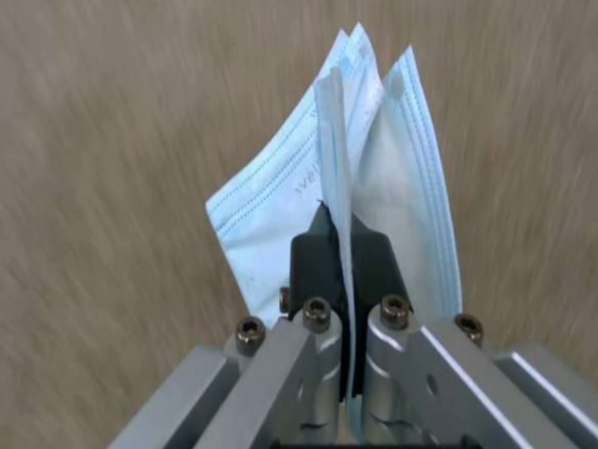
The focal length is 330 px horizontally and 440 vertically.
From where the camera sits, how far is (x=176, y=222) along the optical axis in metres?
0.17

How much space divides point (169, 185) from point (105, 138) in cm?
3.6

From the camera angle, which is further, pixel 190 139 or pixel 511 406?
pixel 190 139

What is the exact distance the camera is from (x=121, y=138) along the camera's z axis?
0.17 metres

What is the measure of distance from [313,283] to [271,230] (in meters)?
0.06

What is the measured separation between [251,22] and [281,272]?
0.10m

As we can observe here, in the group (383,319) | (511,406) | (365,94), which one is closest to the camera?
(511,406)

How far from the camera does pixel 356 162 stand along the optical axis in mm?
151

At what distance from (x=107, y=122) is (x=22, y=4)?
0.248 feet

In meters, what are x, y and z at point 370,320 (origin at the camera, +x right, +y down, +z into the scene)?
(0.020, 0.021, 0.093)

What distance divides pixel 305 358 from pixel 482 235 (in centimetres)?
11.5

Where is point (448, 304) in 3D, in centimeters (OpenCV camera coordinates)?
(6.9, 2.8, 15.0)

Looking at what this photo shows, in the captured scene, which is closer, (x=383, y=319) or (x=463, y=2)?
(x=383, y=319)

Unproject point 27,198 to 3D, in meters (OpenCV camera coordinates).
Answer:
(-0.141, -0.010, 0.171)

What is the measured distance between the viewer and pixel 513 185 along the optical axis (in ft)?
0.52

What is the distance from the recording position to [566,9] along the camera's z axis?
0.18m

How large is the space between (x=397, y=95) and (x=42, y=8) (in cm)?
19.3

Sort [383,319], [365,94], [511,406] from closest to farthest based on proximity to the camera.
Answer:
1. [511,406]
2. [383,319]
3. [365,94]

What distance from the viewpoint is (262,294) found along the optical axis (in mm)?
162

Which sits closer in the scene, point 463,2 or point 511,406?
point 511,406

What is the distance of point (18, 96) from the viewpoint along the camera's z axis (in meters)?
0.17

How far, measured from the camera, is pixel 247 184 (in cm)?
16.0

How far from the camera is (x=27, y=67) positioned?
0.17 meters
